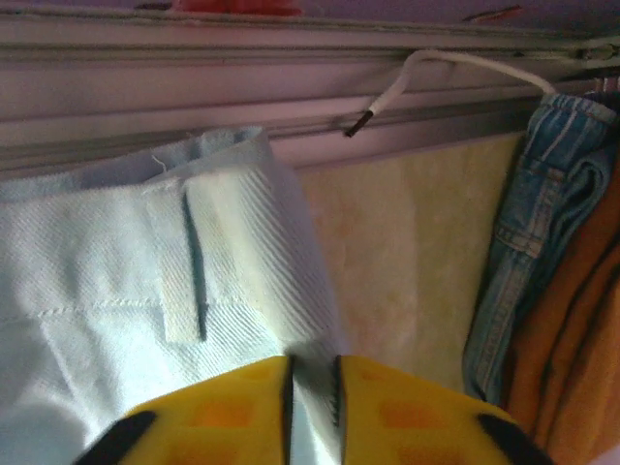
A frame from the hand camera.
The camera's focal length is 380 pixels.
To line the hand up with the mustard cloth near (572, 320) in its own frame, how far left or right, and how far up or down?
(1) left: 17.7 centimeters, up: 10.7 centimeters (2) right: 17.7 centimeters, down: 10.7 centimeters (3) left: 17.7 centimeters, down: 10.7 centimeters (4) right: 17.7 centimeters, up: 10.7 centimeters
2
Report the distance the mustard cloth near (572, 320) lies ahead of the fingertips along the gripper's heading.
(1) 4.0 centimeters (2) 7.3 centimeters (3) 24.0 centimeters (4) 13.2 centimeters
4
